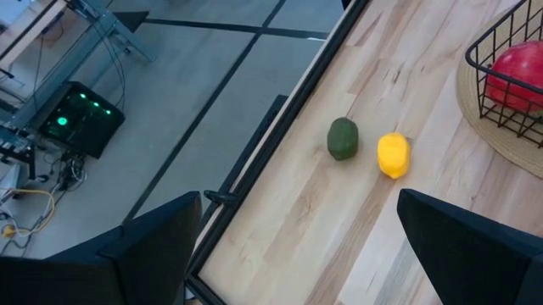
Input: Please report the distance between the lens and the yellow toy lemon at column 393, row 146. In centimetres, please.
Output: 40.1 centimetres
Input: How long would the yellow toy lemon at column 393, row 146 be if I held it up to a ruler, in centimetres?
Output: 6.9 centimetres
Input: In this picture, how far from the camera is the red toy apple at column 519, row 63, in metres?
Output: 0.340 metres
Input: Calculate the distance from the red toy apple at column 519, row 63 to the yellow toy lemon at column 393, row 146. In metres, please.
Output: 0.178 metres
